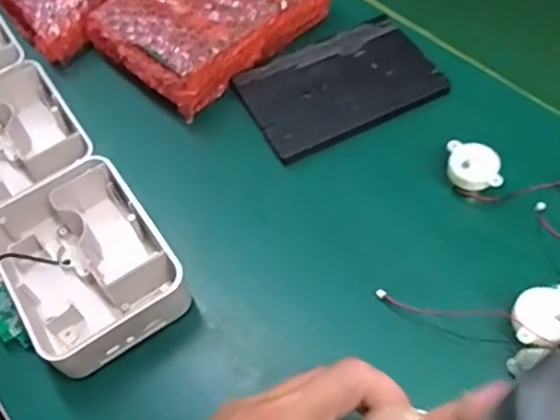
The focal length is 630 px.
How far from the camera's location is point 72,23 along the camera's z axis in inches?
21.26

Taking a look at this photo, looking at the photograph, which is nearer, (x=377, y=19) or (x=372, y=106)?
(x=372, y=106)

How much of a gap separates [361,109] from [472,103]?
0.285ft

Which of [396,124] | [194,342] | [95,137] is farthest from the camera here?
[95,137]

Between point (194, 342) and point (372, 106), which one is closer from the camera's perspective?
point (194, 342)

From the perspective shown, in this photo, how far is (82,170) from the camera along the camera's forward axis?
438 millimetres

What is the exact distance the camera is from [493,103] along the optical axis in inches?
19.57

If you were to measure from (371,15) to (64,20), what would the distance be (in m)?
0.265

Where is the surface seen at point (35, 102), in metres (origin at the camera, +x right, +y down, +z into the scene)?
(-0.205, -0.090, 0.522)

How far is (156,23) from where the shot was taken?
19.93 inches

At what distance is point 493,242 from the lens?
43.6 cm

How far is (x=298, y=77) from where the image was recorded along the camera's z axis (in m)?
0.512

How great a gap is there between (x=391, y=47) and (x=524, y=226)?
183 mm

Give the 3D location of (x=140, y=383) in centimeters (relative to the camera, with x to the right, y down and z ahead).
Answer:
(-9.4, 11.7, 42.2)

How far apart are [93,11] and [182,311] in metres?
0.278

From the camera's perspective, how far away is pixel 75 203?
0.450m

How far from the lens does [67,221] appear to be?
44.9 centimetres

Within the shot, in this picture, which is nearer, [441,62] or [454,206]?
[454,206]

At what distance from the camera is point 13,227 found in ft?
1.421

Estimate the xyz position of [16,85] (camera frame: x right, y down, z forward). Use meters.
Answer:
(-0.211, -0.100, 0.498)

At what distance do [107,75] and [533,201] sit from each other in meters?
0.362

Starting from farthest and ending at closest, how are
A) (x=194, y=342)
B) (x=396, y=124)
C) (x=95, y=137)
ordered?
(x=95, y=137), (x=396, y=124), (x=194, y=342)

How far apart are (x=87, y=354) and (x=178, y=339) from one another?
0.214 feet
